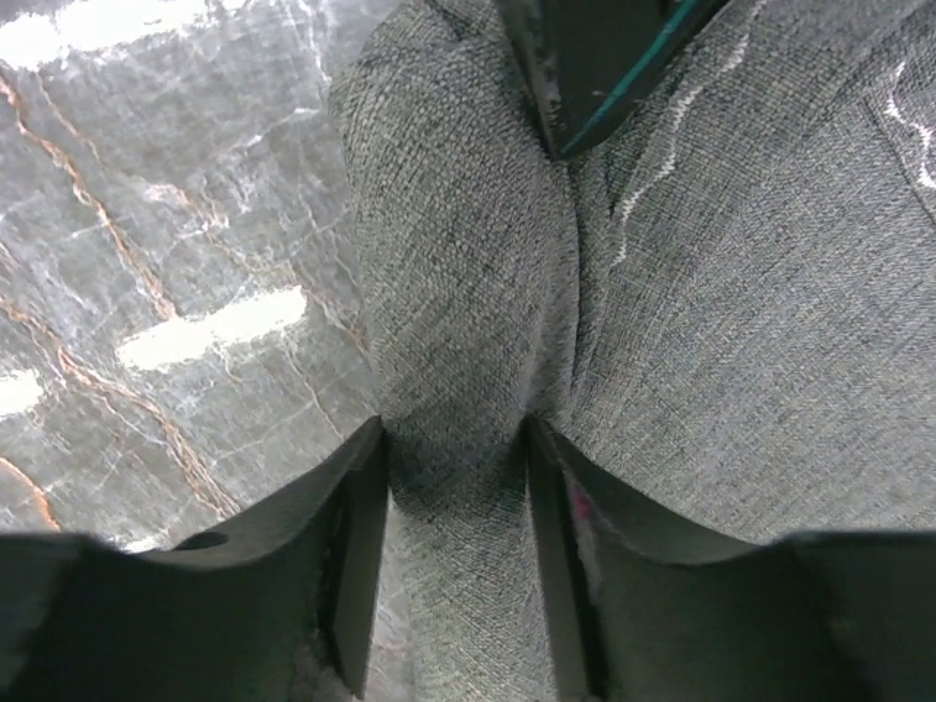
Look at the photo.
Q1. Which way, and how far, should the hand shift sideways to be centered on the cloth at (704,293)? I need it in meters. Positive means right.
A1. 0.065

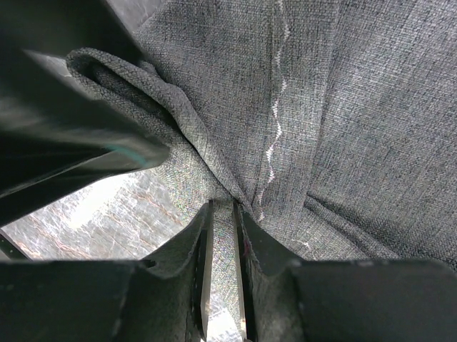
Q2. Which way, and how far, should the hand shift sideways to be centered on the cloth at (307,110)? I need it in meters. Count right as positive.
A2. 0.043

